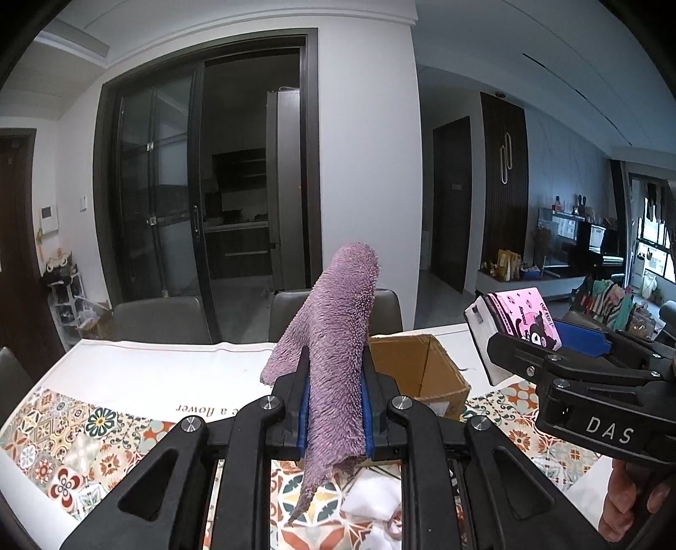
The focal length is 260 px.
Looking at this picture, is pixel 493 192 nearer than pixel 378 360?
No

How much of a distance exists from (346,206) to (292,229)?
36.7 centimetres

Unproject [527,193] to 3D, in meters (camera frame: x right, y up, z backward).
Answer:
(2.111, 1.035, -2.144)

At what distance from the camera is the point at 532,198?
2.180 m

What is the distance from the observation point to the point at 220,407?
0.439m

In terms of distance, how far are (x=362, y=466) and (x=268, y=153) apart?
1645 millimetres

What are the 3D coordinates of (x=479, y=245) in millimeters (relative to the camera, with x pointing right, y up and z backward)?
(1508, 444, -2387)

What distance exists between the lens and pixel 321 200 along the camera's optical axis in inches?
52.61

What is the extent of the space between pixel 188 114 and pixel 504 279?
2.846 metres

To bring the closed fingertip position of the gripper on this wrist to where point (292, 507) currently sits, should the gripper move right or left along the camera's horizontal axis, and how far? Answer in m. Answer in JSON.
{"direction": "left", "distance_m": 0.058}

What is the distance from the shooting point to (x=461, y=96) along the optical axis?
2.019 metres

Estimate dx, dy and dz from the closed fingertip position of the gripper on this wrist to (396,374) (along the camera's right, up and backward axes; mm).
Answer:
(107, -116, -295)

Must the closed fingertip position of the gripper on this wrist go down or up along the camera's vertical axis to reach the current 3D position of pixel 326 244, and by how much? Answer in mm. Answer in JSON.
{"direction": "up", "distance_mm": 274}

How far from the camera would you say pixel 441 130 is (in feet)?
9.021

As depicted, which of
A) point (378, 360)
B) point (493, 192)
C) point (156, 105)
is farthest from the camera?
point (493, 192)

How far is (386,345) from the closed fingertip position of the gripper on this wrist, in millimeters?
292

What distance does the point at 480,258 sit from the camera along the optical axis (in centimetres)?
239.5

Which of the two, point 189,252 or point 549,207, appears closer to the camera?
point 189,252

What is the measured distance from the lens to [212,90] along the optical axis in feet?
6.709

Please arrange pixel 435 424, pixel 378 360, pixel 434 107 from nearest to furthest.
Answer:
pixel 435 424 → pixel 378 360 → pixel 434 107

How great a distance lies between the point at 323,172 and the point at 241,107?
251.9 centimetres

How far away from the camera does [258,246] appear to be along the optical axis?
126.83 inches

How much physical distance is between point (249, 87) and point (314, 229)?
2.326 metres

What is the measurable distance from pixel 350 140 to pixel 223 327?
1.794m

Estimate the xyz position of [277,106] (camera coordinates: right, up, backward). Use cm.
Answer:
(-36.2, 113.8, -131.6)

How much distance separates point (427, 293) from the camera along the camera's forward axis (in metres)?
2.879

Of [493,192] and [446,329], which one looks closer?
[446,329]
